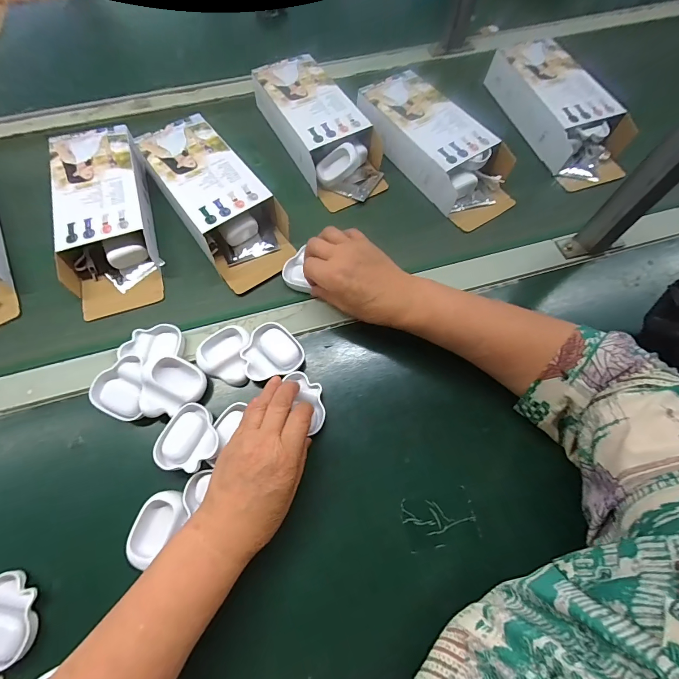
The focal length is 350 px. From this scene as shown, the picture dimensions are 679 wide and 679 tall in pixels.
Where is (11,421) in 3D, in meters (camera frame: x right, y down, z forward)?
(-0.338, 0.085, 0.360)

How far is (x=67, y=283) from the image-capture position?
15.64 inches

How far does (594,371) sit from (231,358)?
0.340 metres

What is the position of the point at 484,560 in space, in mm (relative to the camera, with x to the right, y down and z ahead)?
(129, 198, 316)

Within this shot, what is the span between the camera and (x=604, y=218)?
1.279 feet

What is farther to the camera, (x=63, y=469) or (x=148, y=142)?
(x=148, y=142)

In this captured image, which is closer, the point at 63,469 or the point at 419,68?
the point at 63,469

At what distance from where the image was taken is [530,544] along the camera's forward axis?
31.8 cm

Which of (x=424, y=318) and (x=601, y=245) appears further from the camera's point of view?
(x=601, y=245)

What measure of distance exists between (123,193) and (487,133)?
1.490 ft

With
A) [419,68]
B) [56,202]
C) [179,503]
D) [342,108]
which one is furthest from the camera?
[419,68]

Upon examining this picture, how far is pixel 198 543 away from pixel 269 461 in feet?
0.251

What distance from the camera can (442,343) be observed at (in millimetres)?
354

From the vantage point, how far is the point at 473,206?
0.467 meters

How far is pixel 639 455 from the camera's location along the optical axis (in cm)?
24.0

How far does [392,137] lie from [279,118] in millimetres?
159

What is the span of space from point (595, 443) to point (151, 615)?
0.348 meters

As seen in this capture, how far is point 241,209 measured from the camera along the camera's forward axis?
409mm

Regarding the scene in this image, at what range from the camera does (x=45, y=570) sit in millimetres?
315

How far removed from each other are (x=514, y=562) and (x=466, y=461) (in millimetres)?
90

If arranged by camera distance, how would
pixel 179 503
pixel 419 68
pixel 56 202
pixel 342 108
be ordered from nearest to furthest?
pixel 179 503
pixel 56 202
pixel 342 108
pixel 419 68

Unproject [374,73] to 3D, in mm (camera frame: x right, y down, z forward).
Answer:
(57, -433, 569)

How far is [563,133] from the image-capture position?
1.470 feet
